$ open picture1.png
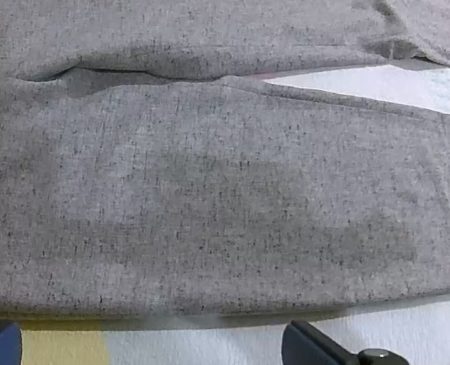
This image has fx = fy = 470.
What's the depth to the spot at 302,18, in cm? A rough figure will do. Somewhere near 47 cm.
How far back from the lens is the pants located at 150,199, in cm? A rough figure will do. It's 31 cm away.
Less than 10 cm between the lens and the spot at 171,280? No
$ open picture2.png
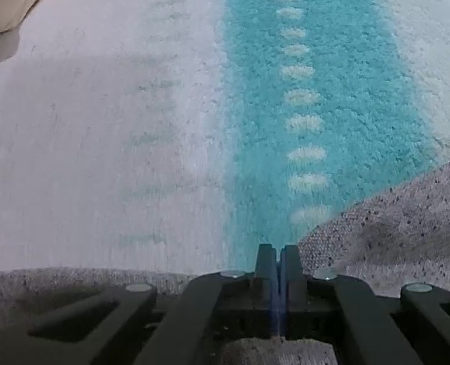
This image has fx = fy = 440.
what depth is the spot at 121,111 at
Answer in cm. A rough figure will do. Maybe 24 cm.
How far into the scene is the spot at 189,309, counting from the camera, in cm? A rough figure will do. It's roughly 8 cm from the lens.
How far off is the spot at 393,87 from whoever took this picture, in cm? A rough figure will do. Depth: 24 cm.
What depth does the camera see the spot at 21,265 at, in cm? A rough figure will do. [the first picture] Looks like 26 cm.
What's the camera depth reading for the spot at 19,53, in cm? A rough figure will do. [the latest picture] Estimated at 27 cm.
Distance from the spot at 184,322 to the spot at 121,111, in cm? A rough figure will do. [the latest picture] ~18 cm
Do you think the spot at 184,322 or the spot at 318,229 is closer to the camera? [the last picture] Pretty sure it's the spot at 184,322.
